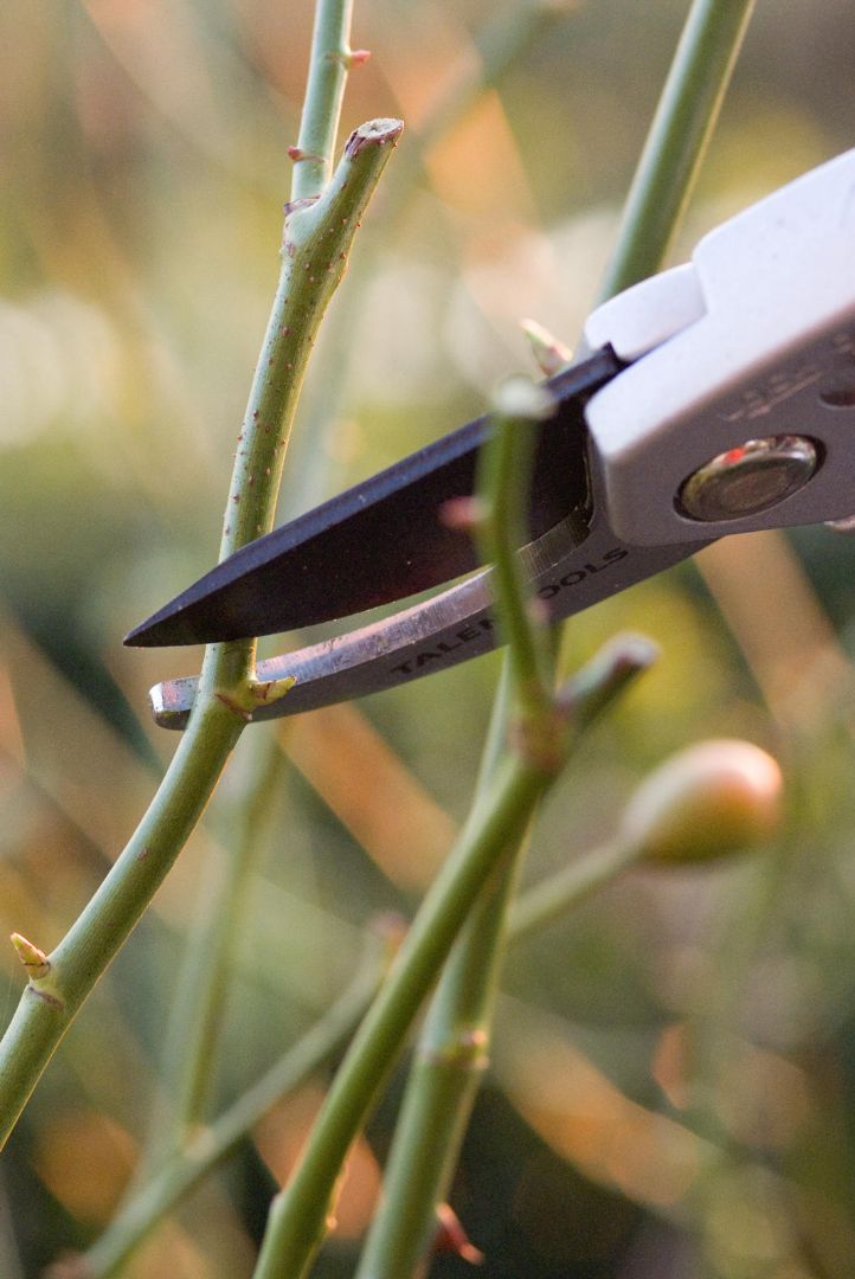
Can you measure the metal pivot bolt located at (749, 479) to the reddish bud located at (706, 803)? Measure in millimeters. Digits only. 90
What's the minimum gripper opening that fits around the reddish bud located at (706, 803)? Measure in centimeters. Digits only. 1.4
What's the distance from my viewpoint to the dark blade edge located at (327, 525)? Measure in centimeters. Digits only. 16.0
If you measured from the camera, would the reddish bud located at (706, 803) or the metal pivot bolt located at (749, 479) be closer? metal pivot bolt
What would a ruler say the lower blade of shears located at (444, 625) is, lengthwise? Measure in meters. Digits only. 0.049
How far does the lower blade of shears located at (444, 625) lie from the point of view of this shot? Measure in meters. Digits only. 0.173
